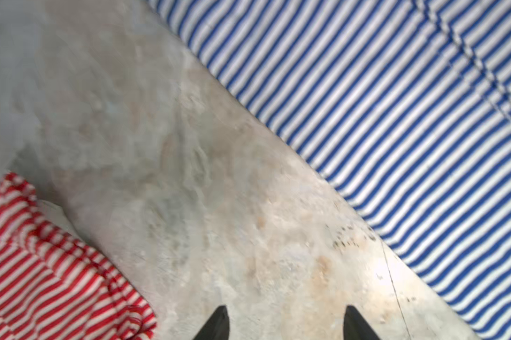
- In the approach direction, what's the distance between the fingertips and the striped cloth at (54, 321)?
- 7.2 centimeters
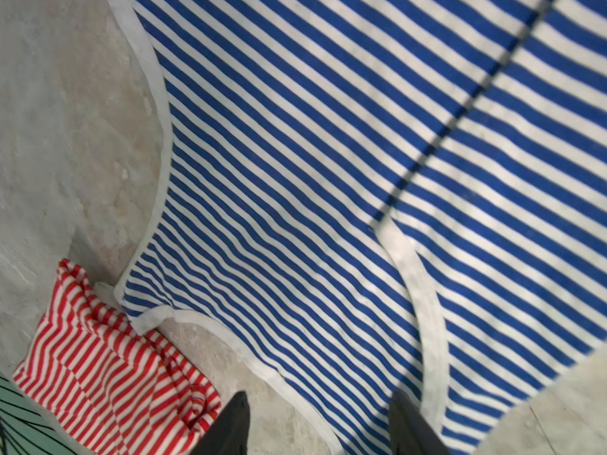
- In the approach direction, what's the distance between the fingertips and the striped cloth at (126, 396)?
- 10.4 centimeters
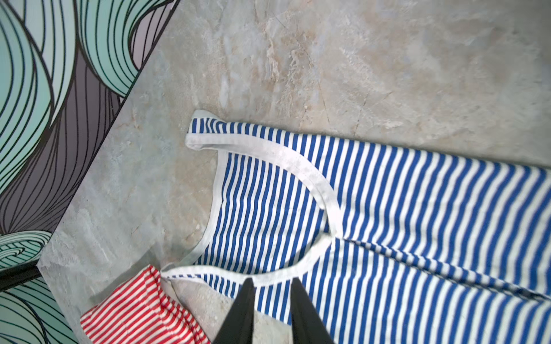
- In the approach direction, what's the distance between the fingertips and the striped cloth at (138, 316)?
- 11.4 centimeters
